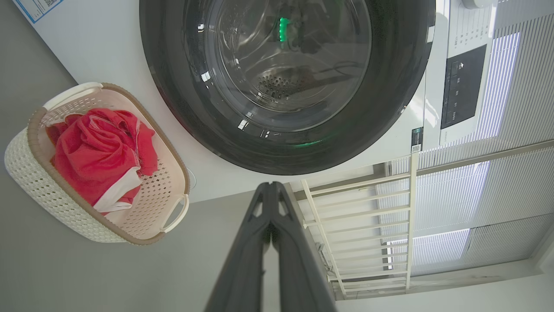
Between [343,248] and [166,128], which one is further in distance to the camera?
[343,248]

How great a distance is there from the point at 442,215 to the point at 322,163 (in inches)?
88.14

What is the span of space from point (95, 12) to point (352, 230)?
7.138 feet

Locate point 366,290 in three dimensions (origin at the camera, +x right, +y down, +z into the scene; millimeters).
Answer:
(1108, 1561, 2594)

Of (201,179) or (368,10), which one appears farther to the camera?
(201,179)

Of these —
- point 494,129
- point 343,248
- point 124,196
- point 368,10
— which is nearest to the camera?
point 368,10

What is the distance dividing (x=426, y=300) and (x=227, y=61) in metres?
3.102

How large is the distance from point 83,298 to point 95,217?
0.649 feet

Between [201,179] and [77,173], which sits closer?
[77,173]

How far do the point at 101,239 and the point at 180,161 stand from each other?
0.226 m

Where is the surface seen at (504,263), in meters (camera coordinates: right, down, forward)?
(2.637, 1.135, 2.297)

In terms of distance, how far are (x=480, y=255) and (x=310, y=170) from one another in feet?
9.923

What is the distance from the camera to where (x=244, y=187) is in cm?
56.1

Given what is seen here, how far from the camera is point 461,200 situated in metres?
1.903

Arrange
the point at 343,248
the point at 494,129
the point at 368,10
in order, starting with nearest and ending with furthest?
the point at 368,10 → the point at 494,129 → the point at 343,248

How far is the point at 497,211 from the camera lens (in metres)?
1.913

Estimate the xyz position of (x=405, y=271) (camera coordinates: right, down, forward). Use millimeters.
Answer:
(1427, 1185, 2317)

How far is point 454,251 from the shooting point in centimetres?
229.3

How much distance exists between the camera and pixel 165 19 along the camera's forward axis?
0.357m

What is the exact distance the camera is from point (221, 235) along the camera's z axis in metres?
0.896

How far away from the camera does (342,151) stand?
454 mm

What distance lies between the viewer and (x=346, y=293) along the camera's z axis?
8.677 feet

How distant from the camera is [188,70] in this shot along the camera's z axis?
408mm
